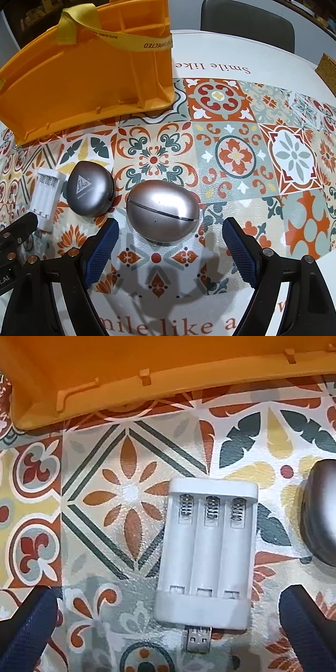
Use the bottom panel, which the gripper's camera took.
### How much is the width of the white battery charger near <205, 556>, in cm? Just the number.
4.8

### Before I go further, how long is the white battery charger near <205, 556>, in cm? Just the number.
9.0

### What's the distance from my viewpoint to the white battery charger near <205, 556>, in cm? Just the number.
15.8

